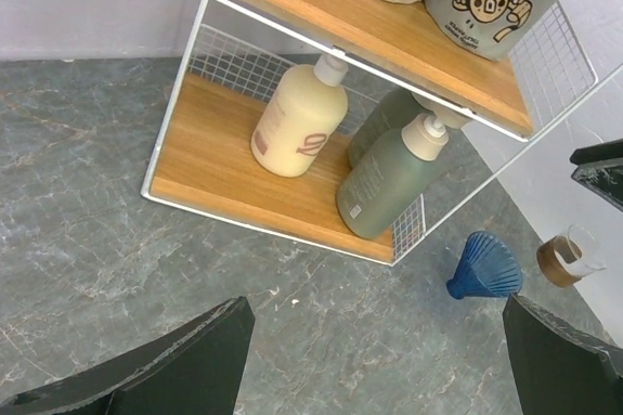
can u tell if the cream bottle @ (x=309, y=104) is left or right of gripper

Left for the cream bottle @ (x=309, y=104).

How much further along its pointing direction must the tool tip go to reach the level of the cream bottle @ (x=309, y=104) (inches)?

13.4 inches forward.

